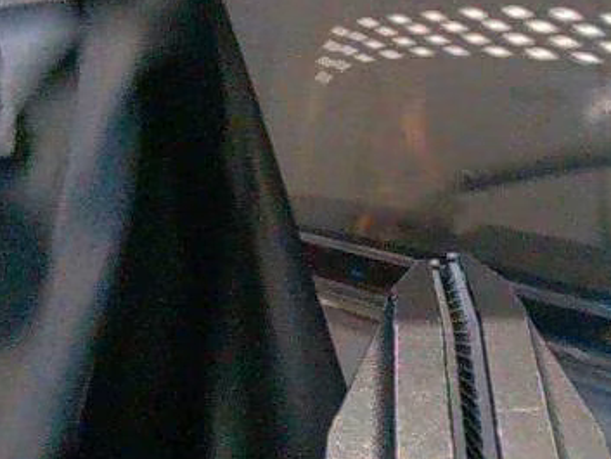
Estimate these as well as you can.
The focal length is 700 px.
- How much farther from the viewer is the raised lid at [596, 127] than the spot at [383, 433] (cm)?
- Close to 25 centimeters.
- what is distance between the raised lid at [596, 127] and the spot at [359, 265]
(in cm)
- My estimate is 15 centimeters.
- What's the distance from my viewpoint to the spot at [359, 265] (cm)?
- The camera is 40 centimeters from the spot at [359, 265].
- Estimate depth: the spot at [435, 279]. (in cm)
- It's 10 centimeters away.
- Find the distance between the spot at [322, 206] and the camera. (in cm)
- Its depth is about 43 centimeters.
